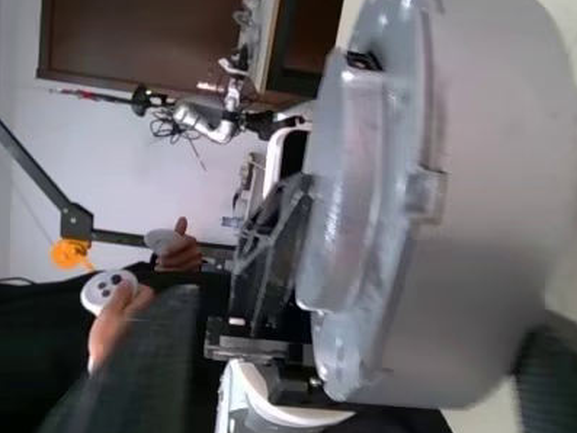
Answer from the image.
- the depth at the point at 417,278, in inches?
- About 3.0 in.
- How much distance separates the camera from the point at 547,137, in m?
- It's about 0.076 m away.
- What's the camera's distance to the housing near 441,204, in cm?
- 7.4 cm.
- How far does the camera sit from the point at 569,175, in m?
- Roughly 0.076 m.
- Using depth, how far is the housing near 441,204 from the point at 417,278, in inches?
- They're about 0.4 in apart.
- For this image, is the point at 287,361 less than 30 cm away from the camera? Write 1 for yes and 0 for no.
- 1
